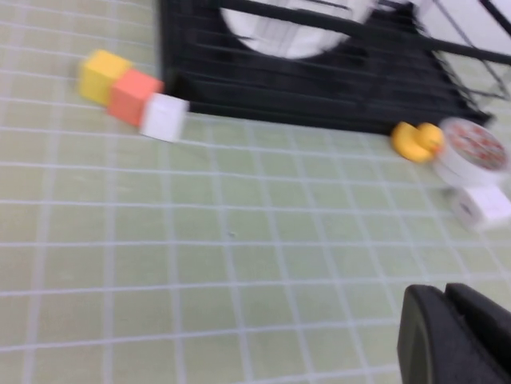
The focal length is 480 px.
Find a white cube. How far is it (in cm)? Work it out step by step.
Pixel: (164, 118)
Edge pixels: (158, 138), (170, 96)
Apparent size = sqrt((170 - 158)^2 + (138 - 96)^2) = 44 px
Actual size: about 4.3 cm
Depth = focal length * actual size / apparent size = 480 * 4.3 / 44 = 46.9 cm
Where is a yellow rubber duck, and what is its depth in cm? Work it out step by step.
Pixel: (417, 144)
Edge pixels: (416, 162), (418, 127)
Apparent size = sqrt((418 - 416)^2 + (162 - 127)^2) = 35 px
Actual size: about 4.0 cm
Depth = focal length * actual size / apparent size = 480 * 4.0 / 35 = 54.9 cm
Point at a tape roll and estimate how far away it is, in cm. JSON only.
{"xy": [476, 166], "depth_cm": 53.7}
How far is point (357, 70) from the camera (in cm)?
66.5
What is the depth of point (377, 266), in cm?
44.6
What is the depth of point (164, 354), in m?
0.335
